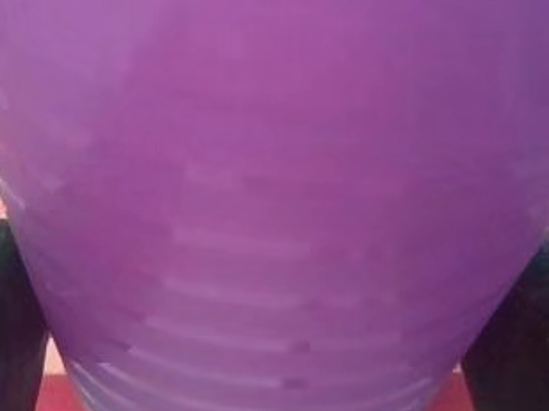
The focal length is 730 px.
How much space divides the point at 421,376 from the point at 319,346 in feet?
0.06

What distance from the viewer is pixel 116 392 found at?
83 millimetres

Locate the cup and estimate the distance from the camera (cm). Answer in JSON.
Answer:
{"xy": [305, 118], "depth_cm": 5.4}

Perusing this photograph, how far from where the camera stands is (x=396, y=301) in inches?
2.58

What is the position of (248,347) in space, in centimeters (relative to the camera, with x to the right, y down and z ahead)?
(-0.2, 1.3, 6.8)

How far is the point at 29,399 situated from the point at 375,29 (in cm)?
5.6

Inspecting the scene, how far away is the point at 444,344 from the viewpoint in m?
0.08

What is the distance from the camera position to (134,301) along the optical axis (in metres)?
0.07

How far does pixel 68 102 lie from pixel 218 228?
0.01 meters

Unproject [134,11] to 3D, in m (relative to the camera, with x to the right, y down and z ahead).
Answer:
(-0.010, -0.014, 0.051)

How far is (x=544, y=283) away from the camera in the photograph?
8.0 cm

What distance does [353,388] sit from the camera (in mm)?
76

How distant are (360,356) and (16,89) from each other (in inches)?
1.58

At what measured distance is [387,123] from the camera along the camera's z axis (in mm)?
54

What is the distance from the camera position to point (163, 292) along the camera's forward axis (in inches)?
2.50

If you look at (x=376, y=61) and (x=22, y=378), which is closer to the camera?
(x=376, y=61)
